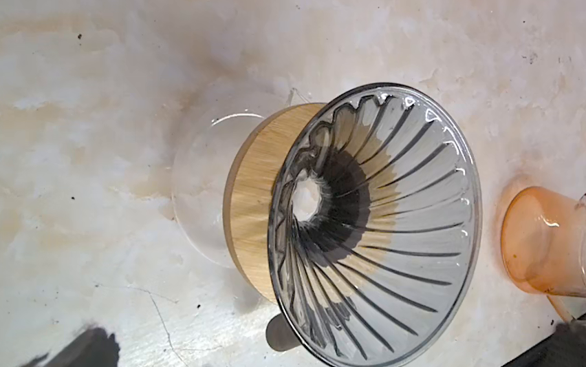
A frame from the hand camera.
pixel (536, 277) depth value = 18.8 inches
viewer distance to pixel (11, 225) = 11.6 inches
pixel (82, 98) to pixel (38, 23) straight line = 2.0 inches
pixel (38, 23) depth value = 11.2 inches
